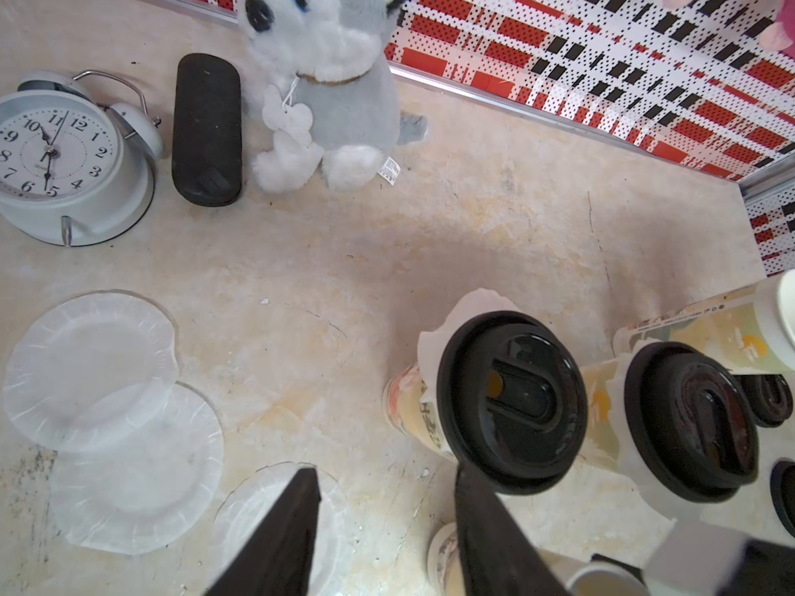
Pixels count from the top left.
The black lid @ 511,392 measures 8 cm across.
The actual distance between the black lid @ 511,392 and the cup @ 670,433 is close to 10 cm.
